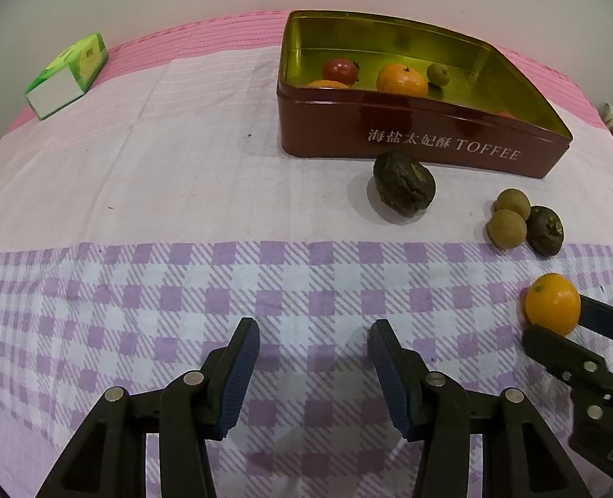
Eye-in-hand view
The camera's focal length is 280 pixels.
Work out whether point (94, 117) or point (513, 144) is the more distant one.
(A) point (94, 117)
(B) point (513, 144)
(A) point (94, 117)
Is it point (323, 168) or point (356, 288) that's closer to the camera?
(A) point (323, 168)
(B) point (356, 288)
(B) point (356, 288)
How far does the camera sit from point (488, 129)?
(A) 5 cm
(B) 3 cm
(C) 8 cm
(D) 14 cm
(D) 14 cm
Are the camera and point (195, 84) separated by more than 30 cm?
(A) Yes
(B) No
(B) No
